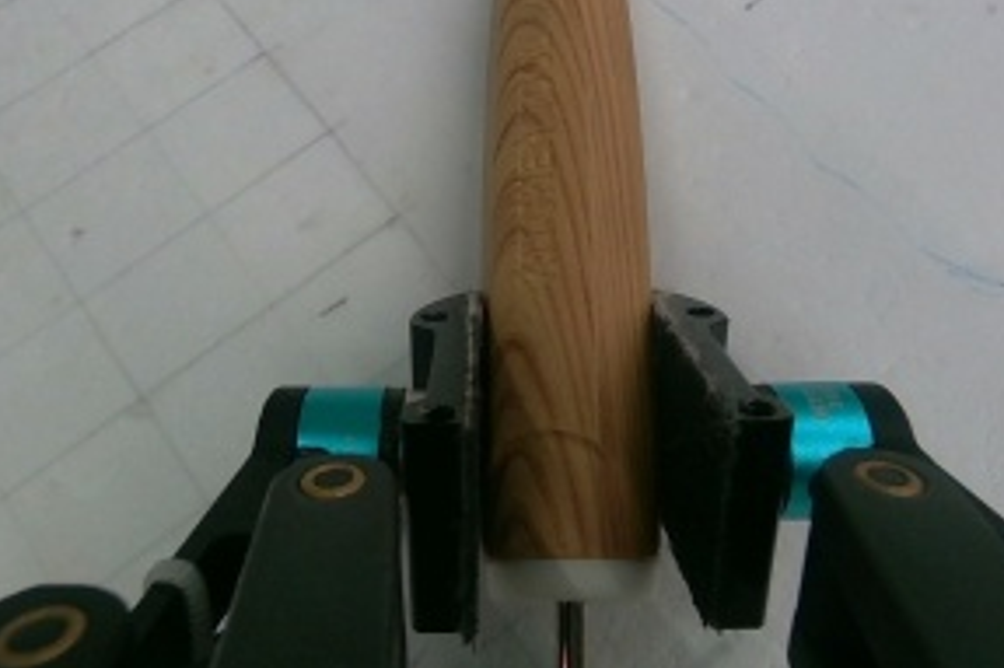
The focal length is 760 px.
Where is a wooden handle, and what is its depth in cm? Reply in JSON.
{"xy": [568, 208], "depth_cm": 8.6}
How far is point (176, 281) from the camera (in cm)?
11.9
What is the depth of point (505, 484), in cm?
8.0
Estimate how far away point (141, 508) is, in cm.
10.9
